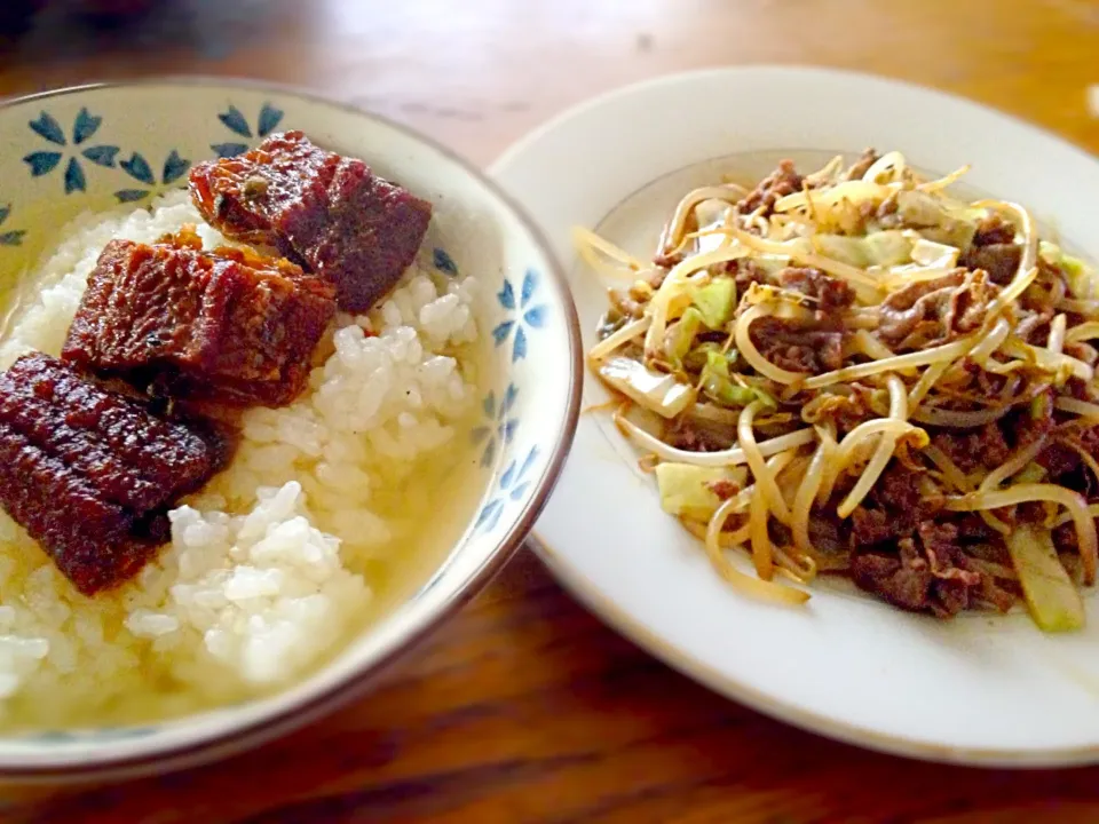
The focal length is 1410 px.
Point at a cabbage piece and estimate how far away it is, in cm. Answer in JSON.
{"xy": [1044, 580], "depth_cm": 33.4}
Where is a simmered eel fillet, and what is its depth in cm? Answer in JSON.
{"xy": [200, 319], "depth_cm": 27.2}
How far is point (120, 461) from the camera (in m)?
0.261
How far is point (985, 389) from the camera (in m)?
0.360
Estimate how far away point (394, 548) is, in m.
0.278
